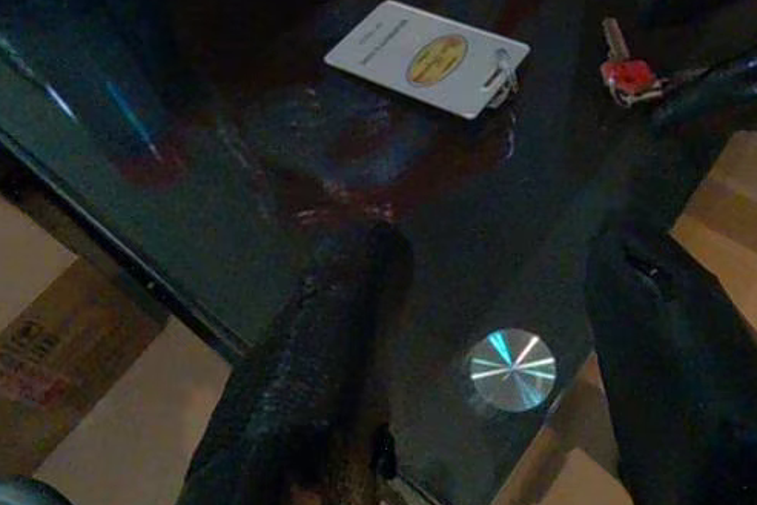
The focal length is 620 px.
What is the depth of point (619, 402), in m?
0.082
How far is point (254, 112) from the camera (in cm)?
28.2
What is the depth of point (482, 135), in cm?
26.6
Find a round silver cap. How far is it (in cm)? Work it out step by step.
Position in the image: (510, 372)
Edges: (468, 381), (555, 361)
Span in the image = √((555 − 468)² + (381 − 361)²) = 89 px
Real span ≈ 3.1 cm
Depth = focal length × real span ÷ span in the image = 620 × 3.1 ÷ 89 = 21.6 cm
